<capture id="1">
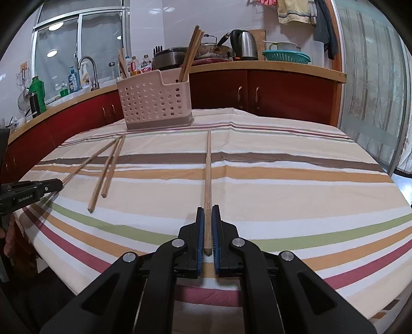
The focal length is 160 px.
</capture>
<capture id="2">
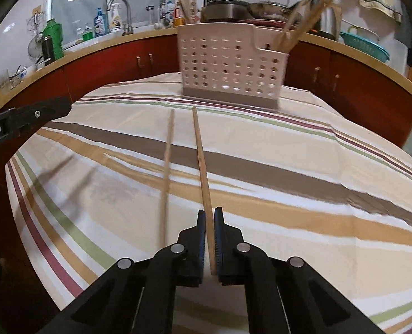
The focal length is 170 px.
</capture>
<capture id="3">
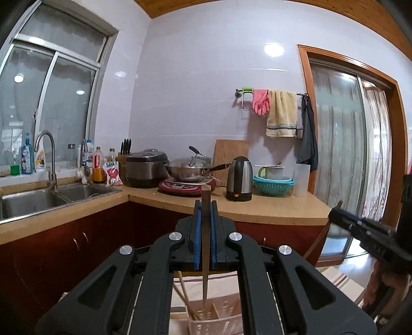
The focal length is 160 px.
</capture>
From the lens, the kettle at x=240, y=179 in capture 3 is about 80 cm away.
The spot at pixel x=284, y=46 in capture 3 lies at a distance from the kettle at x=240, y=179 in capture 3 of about 131 cm.
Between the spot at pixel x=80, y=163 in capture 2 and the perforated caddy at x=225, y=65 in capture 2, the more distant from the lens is the perforated caddy at x=225, y=65 in capture 2.
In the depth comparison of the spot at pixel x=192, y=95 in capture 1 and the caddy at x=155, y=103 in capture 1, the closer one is the caddy at x=155, y=103 in capture 1.
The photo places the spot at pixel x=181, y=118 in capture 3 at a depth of 134 cm.
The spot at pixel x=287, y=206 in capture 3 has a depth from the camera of 72 cm.
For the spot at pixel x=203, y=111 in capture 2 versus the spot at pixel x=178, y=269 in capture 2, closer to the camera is the spot at pixel x=178, y=269 in capture 2.
